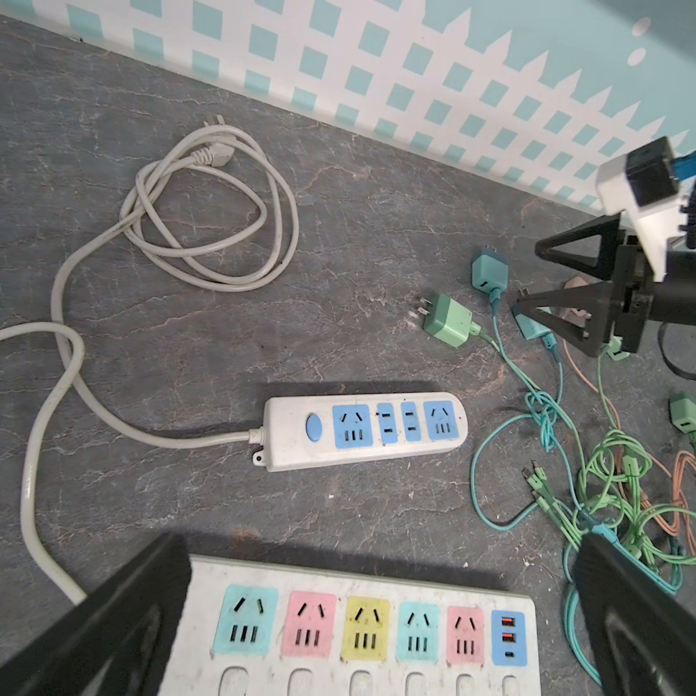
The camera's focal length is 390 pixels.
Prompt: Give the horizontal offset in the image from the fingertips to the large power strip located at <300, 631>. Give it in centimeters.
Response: My estimate is 5.1 cm to the left.

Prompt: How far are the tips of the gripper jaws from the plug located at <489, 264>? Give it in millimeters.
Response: Around 441 mm, I'd say.

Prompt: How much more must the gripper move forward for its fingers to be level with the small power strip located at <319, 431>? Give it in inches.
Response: 7.5 in from the fingertips.

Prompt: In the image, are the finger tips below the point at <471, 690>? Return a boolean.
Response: False.

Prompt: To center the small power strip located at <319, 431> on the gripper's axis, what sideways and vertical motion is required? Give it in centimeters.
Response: Move the gripper 4.5 cm to the left and 11.9 cm down.

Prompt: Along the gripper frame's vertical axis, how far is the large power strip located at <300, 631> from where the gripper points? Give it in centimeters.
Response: Move the gripper 19.3 cm down.

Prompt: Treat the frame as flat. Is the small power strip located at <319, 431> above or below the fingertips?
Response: The small power strip located at <319, 431> appears above the fingertips in the frame.

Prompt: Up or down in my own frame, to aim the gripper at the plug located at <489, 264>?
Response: In the gripper's frame, the vertical direction toward the plug located at <489, 264> is down.

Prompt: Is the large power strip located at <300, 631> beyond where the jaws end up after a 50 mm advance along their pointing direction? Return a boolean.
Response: True

